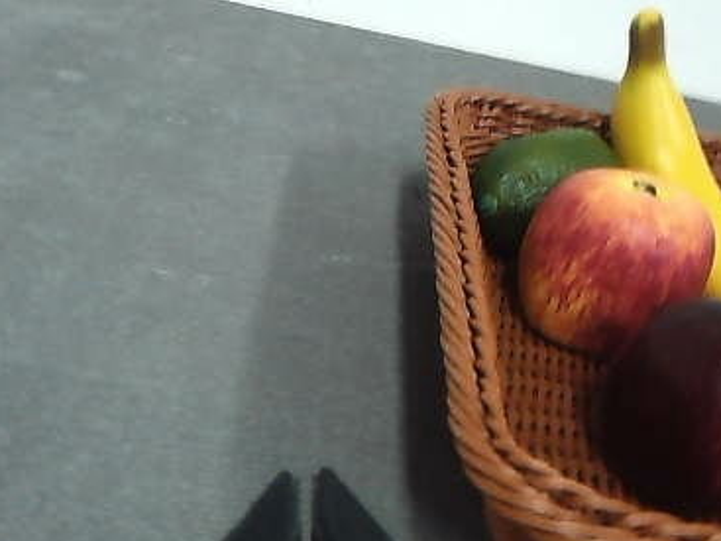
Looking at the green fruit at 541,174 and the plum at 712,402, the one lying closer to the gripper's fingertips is the plum.
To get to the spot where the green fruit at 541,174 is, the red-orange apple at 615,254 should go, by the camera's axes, 0.011 m left, 0.037 m up and 0.061 m forward.
